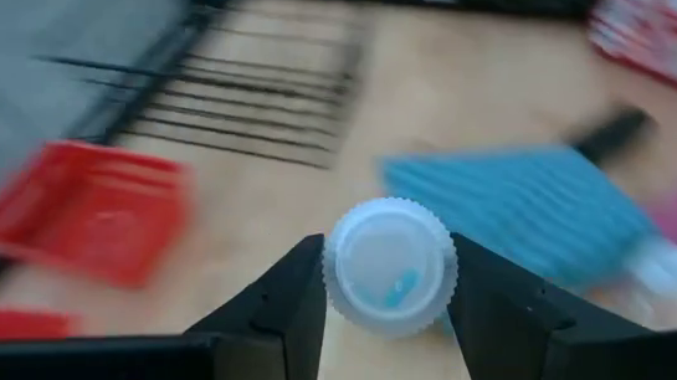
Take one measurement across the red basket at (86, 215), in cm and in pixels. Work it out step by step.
Real span ≈ 15.1 cm
Edge pixels: (5, 187), (178, 231)
Span in pixels = √((178 - 5)² + (231 - 187)²) = 179 px
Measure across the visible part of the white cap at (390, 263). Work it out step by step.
Real span ≈ 3.1 cm
Edge pixels: (390, 198), (390, 335)
Span in pixels = 335 - 198 = 137 px
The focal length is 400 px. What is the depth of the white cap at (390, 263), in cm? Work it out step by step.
Depth = focal length × real span / span in pixels = 400 × 3.1 / 137 = 9.1 cm
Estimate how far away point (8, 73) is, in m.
1.919
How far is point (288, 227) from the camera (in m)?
0.376
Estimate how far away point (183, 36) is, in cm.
57.8
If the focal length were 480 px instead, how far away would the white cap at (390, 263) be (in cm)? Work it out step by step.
Depth = focal length × real span / span in pixels = 480 × 3.1 / 137 = 10.9 cm
